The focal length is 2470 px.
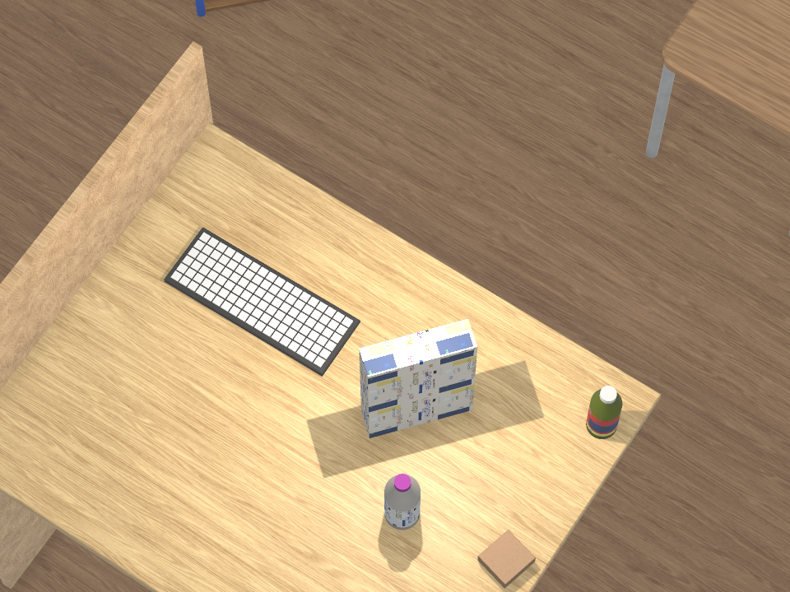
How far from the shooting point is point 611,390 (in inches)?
173.73

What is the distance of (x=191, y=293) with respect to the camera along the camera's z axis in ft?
15.242

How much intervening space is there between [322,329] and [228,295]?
191 millimetres

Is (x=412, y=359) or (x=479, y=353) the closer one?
(x=412, y=359)

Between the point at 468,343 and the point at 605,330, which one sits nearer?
the point at 468,343

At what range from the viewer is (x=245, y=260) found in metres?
4.670

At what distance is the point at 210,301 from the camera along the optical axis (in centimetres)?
463.9

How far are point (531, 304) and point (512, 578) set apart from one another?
1246 millimetres

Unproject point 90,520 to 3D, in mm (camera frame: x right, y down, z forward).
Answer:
(-554, 409, 4483)

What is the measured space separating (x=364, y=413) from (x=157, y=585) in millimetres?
486

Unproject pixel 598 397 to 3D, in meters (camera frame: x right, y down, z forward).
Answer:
(0.366, 0.183, 4.432)

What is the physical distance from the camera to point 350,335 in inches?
181.74

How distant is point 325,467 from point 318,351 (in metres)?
0.224

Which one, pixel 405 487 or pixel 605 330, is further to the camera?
pixel 605 330

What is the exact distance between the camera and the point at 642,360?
18.052 ft

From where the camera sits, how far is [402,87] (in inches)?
227.36

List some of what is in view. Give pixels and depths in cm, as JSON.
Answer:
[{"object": "bottle", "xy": [401, 501], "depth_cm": 435.4}, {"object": "keyboard", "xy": [262, 301], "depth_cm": 463.7}]

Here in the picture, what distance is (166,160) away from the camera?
4.709m
